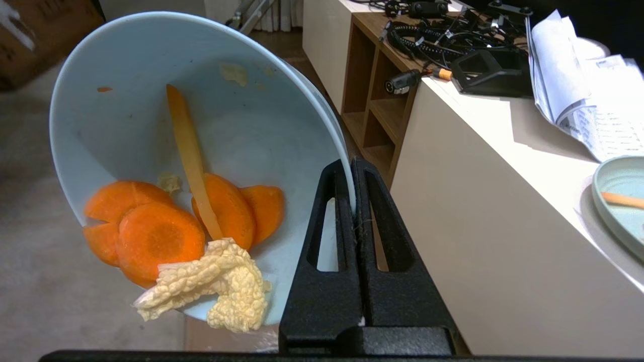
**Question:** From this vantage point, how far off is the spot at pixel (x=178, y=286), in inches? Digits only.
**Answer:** 5.4

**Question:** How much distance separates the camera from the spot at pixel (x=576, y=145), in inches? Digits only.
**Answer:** 16.8

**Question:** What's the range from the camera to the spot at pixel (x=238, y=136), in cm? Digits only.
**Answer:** 15.8

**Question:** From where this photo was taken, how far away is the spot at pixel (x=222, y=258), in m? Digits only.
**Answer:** 0.148

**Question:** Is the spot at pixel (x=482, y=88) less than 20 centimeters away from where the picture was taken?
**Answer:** nope

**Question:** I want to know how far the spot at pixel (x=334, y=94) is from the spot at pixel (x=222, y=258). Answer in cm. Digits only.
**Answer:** 105.0

